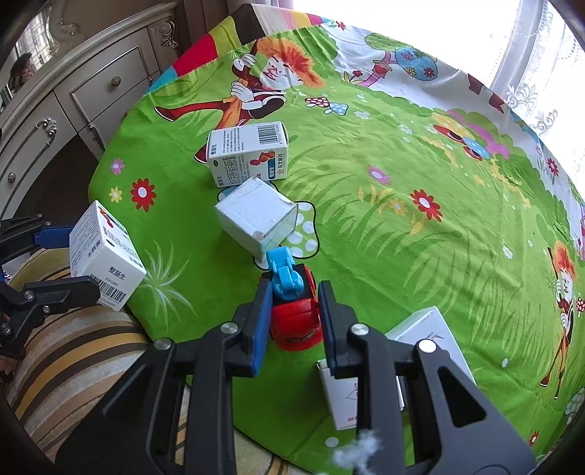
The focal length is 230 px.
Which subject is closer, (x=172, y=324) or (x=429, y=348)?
(x=429, y=348)

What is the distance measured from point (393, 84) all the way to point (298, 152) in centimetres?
27.9

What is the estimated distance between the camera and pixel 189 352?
0.07m

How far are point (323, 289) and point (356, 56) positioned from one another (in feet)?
1.46

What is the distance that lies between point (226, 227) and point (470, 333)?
22.4cm

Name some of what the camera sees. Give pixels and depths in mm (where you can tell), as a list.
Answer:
- plain white box (256, 219): 146 mm
- red toy truck (298, 318): 112 mm
- cream cabinet (73, 102)
- barcoded box (249, 154): 173 mm

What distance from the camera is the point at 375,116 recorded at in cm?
27.0

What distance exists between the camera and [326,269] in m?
0.17

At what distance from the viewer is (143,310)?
146 mm

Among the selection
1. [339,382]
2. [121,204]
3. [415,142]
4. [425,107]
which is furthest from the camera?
[425,107]

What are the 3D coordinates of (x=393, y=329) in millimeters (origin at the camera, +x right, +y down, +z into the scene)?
(69, 73, 137)

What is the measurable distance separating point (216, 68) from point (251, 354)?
33.3cm

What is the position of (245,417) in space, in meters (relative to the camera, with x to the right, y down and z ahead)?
(-0.035, 0.134, 0.113)

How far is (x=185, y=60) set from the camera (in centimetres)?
21.0

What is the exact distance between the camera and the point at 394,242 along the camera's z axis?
178 mm

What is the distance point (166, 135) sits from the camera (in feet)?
0.70

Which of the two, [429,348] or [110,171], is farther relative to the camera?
[110,171]

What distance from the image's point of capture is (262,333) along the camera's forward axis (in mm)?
83
